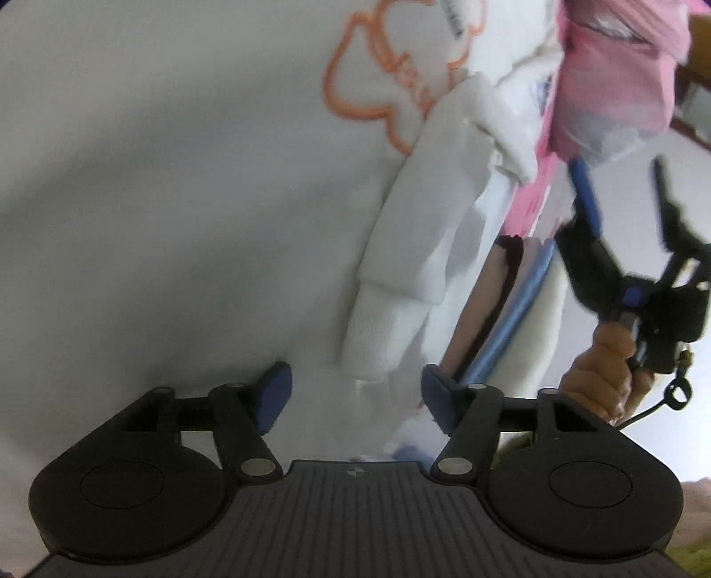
(1) Looking at this photo, what's the depth of the surface at 645,322 (centimetres)? Tell me briefly.
Solution: It's 18.4 cm away.
(2) Looking at this photo, would you say the surface at 453,469 is nearer to the camera than the surface at 572,80?
Solution: Yes.
(3) Which one is closer up, the surface at 560,294 or the surface at 558,406? Tell me briefly.
Solution: Closer: the surface at 558,406
(4) What distance separates the surface at 448,401 from the camera (centimetres)? Tell me briefly.
Solution: Somewhere near 9.6 cm.
(5) Distance of the surface at 572,80 relative to the surface at 645,322 (centimetres)? Tell me briefly.
Solution: Looks like 48.2 cm.
(6) Camera-to-surface at 240,429 range (centimetres)? Tell me briefly.
Solution: About 7.4 cm.
(7) Work out how far the surface at 560,294 is from the surface at 448,401. (in centimetres) Tell me briefly.
Solution: Looks like 37.4 cm.
